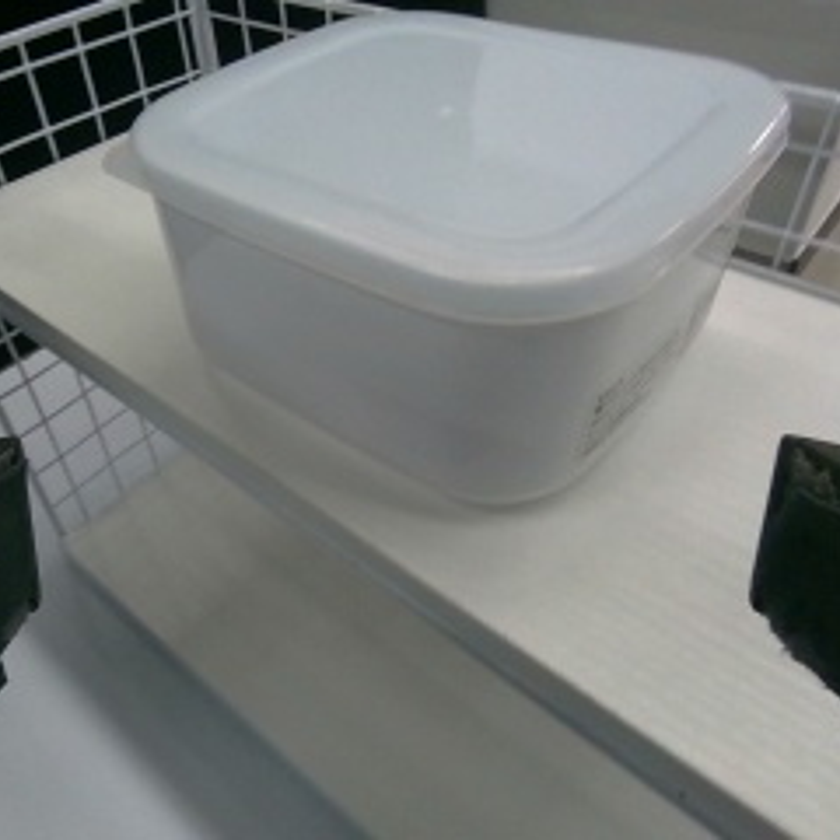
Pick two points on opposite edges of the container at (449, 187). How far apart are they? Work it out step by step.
Actual size ≈ 13.4 cm
Opposite edges: (178, 94), (699, 326)
Size in the image = √((699 - 178)² + (326 - 94)²) = 570 px
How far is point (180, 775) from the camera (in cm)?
33.1
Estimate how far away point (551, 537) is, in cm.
16.0
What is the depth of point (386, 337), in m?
0.14
